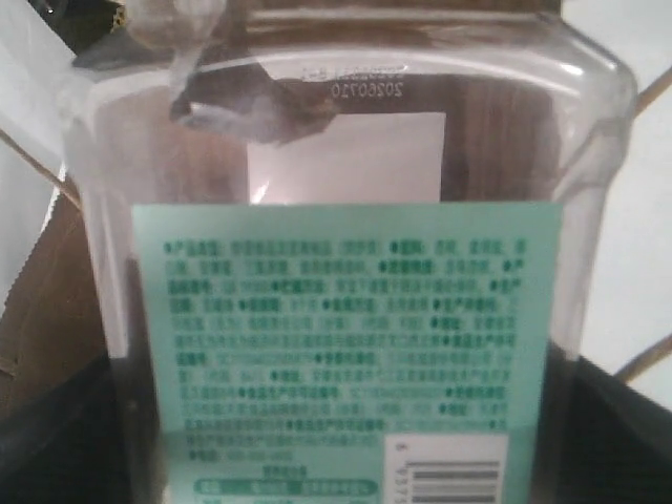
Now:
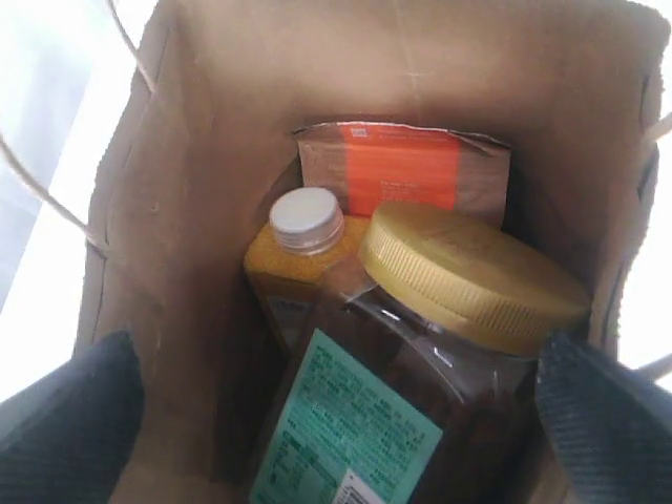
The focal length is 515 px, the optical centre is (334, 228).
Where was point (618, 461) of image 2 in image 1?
on the gripper
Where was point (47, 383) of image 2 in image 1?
on the gripper
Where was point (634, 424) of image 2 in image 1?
on the gripper
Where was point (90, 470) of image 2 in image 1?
on the gripper
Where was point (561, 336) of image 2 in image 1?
on the gripper
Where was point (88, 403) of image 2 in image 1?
on the gripper
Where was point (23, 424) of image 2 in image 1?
on the gripper
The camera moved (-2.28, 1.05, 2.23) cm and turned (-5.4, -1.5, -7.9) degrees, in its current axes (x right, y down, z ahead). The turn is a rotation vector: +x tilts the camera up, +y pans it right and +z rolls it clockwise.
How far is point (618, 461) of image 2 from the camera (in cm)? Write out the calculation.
Same point in image 1: it moves with the camera, so can't triangulate
Depth by eye ≈ 8.9 cm
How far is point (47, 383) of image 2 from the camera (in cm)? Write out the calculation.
Same point in image 1: it moves with the camera, so can't triangulate
Depth by eye ≈ 9.1 cm
